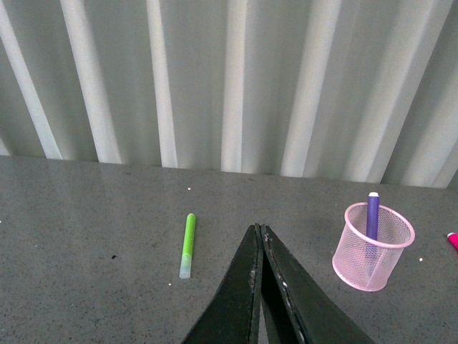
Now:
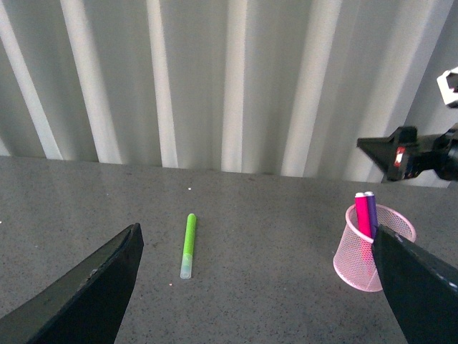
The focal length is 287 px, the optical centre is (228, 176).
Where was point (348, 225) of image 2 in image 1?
[347, 225]
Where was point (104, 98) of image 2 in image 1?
[103, 98]
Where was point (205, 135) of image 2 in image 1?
[205, 135]
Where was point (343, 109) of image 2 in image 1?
[342, 109]
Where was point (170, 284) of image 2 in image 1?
[169, 283]
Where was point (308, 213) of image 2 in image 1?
[308, 214]
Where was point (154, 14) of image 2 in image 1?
[154, 14]
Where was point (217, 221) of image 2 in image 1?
[216, 221]
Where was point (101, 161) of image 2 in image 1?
[100, 161]
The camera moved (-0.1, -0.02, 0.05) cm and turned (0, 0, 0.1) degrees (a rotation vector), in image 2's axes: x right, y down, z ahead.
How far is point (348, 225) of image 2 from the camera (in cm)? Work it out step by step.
Match in image 1: (347, 225)
Lens distortion: small
Corrected for the turn = (347, 225) rotated by (0, 0, -0.1) degrees = (347, 225)
Parallax in x = 347 - 348 = -1 px, too small to triangulate
Depth ≈ 39.2 cm
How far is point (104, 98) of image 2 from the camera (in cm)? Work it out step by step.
Match in image 1: (103, 98)
Lens distortion: small
Corrected for the turn = (103, 98) rotated by (0, 0, -0.1) degrees = (103, 98)
Parallax in x = 103 - 104 = -1 px, too small to triangulate
Depth ≈ 59.6 cm
